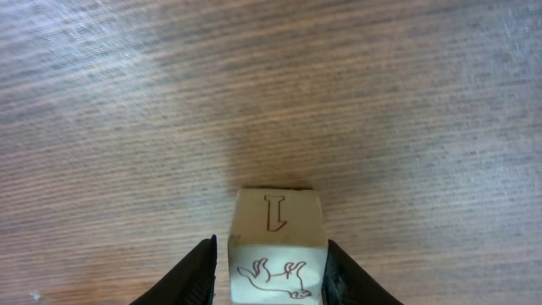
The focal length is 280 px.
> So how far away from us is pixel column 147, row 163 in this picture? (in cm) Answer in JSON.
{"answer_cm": 10.4}
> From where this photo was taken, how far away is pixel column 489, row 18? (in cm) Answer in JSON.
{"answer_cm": 7.9}
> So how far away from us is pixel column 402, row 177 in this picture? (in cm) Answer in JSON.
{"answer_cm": 10.3}
